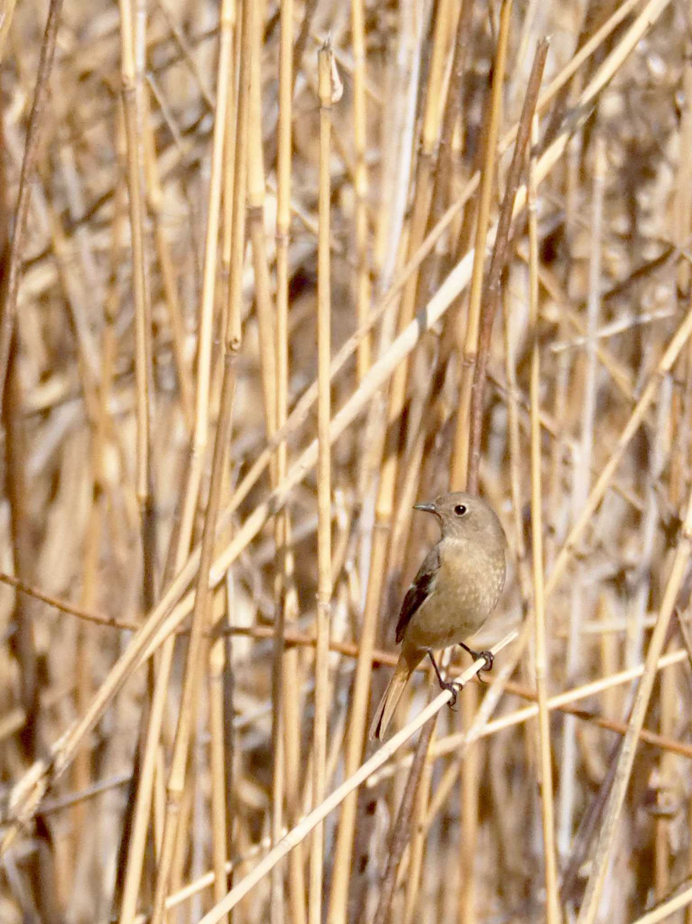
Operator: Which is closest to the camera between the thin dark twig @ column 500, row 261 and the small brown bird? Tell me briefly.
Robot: Looks like the thin dark twig.
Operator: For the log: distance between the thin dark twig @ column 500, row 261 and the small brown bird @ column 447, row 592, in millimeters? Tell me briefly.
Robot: About 214 millimetres apart.
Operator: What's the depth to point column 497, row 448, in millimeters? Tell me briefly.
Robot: Maybe 1061 millimetres.
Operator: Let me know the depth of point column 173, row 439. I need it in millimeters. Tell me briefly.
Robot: Roughly 1077 millimetres from the viewpoint.
